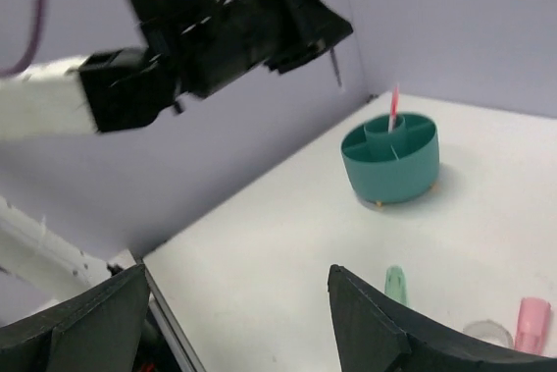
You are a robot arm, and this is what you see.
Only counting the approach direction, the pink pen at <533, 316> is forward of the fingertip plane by 10.9 centimeters.
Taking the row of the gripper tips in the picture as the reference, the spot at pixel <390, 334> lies below it.
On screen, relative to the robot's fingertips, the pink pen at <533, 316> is lower.
